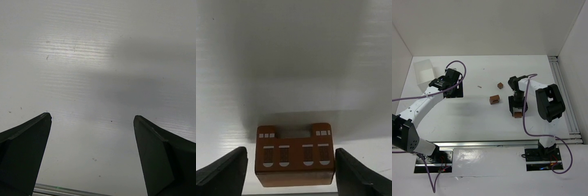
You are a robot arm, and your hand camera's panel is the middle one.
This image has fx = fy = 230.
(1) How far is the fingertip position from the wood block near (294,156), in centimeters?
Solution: 2.3
